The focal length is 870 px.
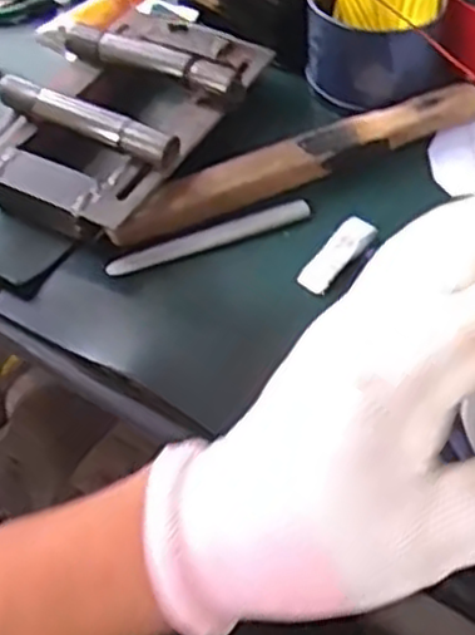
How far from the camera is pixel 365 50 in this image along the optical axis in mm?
594

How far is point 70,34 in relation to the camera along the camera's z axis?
642 millimetres

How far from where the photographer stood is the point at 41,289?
1.815 ft

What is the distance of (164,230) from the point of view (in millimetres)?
559

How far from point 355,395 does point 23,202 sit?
39.5cm

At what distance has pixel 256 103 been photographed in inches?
24.40

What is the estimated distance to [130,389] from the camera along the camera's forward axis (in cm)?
51.2

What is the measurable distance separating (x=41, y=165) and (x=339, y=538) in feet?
1.30

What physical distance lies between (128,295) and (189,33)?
23.9cm

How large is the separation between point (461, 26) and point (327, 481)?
0.44 meters

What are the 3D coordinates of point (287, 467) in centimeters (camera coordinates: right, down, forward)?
(1.5, 4.3, 27.0)

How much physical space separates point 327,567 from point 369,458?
0.04 metres

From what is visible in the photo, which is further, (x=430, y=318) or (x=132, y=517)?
(x=132, y=517)

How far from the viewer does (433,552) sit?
0.852 feet

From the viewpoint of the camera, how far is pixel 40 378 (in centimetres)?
127.0

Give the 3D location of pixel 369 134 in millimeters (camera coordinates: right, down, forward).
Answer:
(91, -126, 588)

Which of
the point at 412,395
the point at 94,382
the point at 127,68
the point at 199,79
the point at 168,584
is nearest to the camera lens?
the point at 412,395

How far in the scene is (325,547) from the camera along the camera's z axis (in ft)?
0.88

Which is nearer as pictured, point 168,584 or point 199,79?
point 168,584

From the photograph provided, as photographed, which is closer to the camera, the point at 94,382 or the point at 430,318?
the point at 430,318

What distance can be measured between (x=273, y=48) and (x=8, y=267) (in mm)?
266

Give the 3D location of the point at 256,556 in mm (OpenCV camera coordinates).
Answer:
(6, 69, 273)

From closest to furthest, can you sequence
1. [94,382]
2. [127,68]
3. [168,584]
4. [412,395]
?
1. [412,395]
2. [168,584]
3. [94,382]
4. [127,68]
